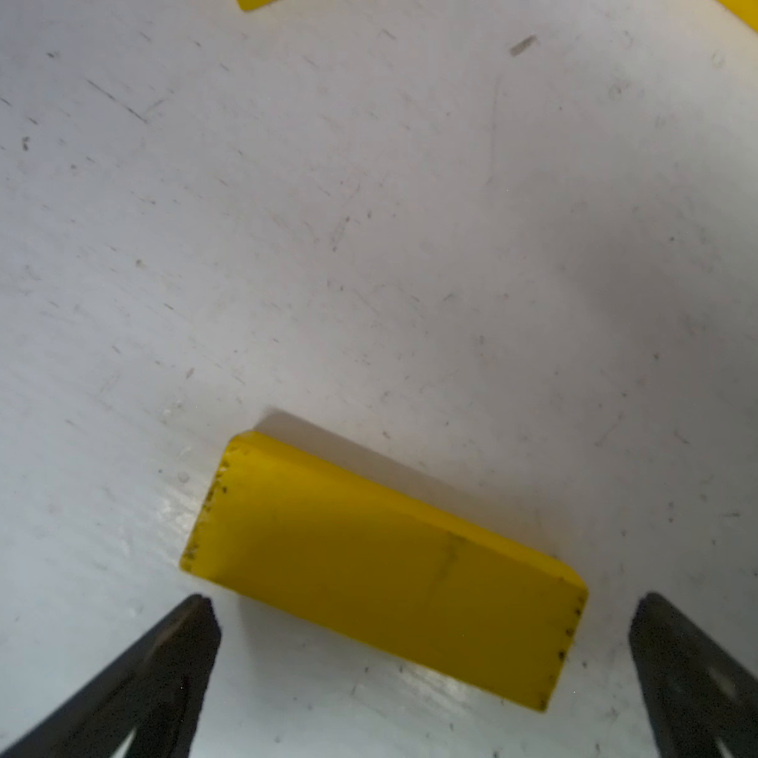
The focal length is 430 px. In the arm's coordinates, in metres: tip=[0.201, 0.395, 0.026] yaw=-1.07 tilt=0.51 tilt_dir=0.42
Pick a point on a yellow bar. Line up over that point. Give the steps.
Yellow bar: at (385, 570)
Where the gripper would land: (426, 616)
Offset right in the image ~ -0.009 m
Offset up in the image ~ 0.010 m
Image right, in the arm's axes = (cos(yaw), sin(yaw)) = (cos(-1.07), sin(-1.07)) = (0.480, -0.877)
Image up, in the arm's axes = (-sin(yaw), cos(yaw)) = (0.877, 0.480)
Move = offset right * image right + offset up * image up = -0.009 * (0.480, -0.877) + 0.010 * (0.877, 0.480) = (0.004, 0.013) m
Target = tip + move = (0.201, 0.395) + (0.004, 0.013) = (0.205, 0.408) m
Length of the move = sqrt(0.004**2 + 0.013**2) = 0.014 m
Lined up already (within 0.02 m)? 0.014 < 0.02, so yes
